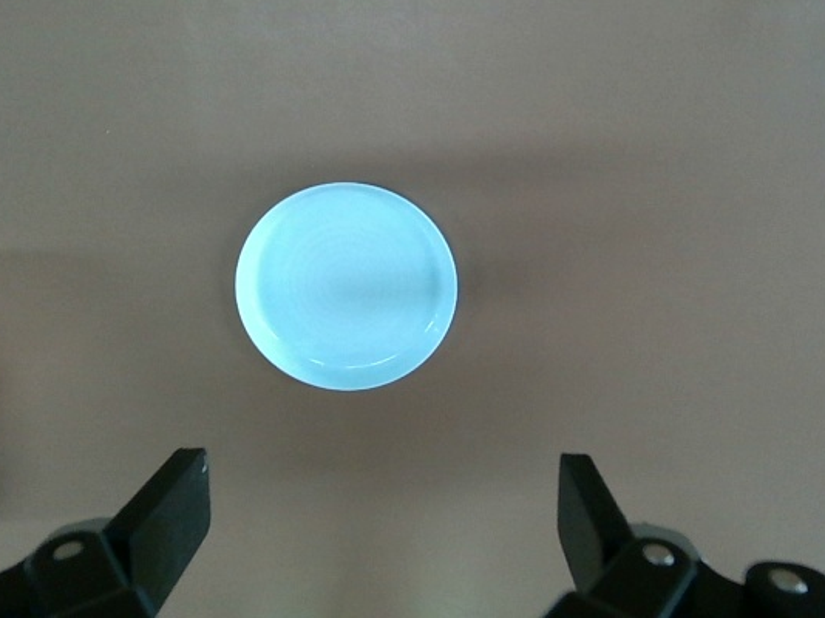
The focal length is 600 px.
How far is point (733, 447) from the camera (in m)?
0.60
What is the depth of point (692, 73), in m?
0.50
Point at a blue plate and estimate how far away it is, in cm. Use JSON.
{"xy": [348, 285], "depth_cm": 52.0}
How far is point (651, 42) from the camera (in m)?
0.49
